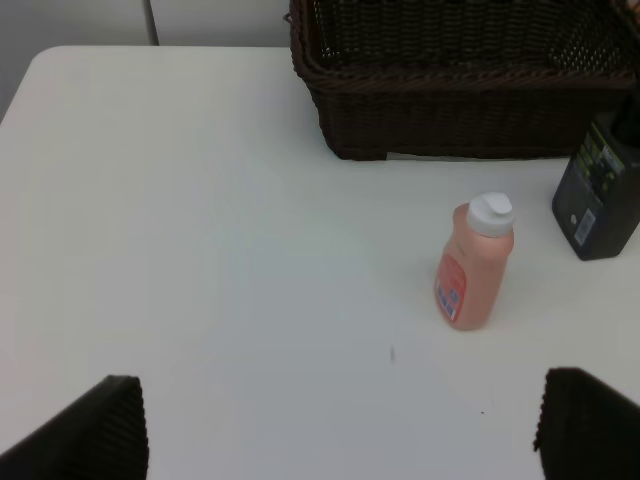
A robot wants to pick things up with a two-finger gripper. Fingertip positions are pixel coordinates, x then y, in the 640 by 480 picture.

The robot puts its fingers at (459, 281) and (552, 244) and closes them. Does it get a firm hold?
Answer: No

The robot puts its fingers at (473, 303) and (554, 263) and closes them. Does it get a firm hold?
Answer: No

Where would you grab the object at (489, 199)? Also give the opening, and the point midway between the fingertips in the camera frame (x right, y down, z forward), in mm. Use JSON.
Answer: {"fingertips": [[435, 252], [524, 216]], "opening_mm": 70, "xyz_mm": [103, -1, 389]}

